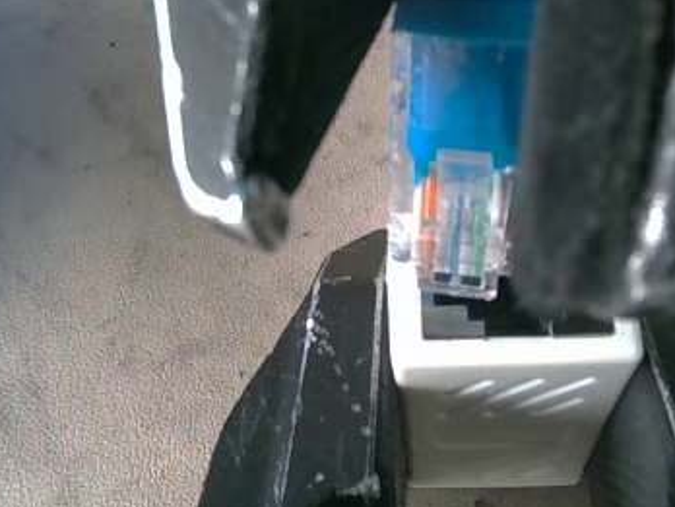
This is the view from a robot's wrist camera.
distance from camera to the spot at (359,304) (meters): 0.080
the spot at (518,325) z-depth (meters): 0.070
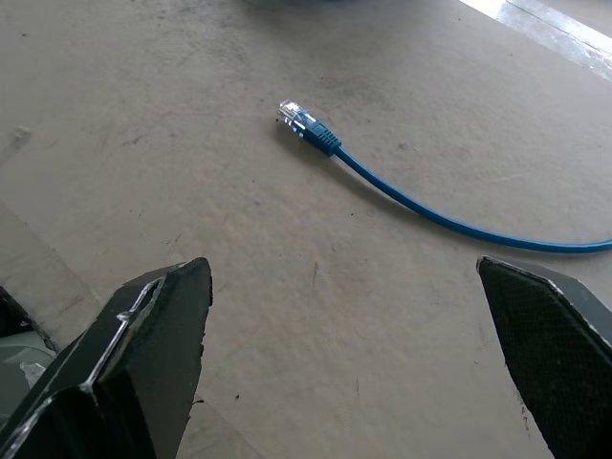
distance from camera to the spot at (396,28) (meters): 0.279
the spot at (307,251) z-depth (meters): 0.174
